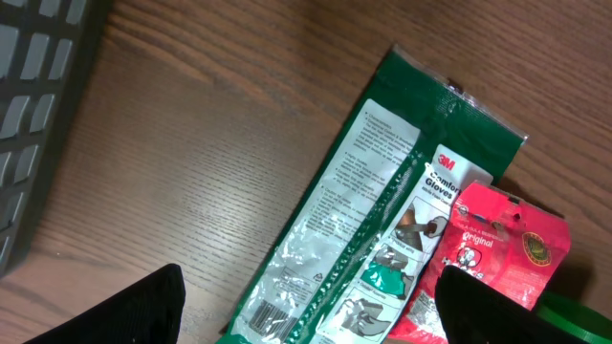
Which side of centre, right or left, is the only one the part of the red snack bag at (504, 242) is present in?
right
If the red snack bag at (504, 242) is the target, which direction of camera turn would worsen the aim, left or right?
left
